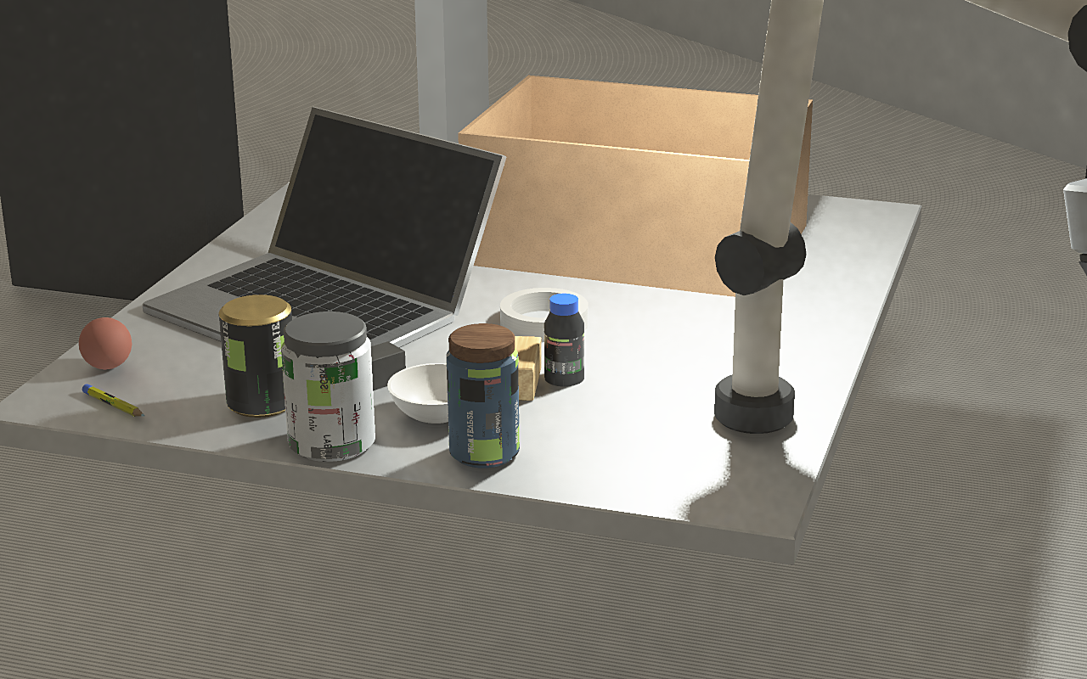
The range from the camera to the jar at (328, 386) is 1.81 m.
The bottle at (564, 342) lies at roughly 1.98 m from the camera.
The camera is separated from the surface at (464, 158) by 2.18 m.
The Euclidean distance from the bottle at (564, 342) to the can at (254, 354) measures 0.32 m.
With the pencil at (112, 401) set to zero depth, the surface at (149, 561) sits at 0.92 m.
